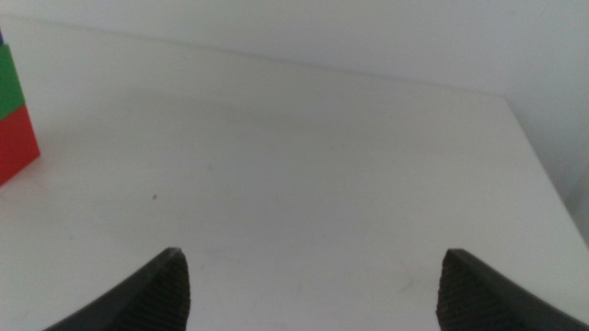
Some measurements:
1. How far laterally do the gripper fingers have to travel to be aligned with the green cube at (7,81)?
233 mm to the left
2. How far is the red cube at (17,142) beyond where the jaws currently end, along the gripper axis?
about 237 mm
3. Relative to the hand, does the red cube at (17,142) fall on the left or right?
left
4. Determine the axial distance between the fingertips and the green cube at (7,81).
about 229 mm
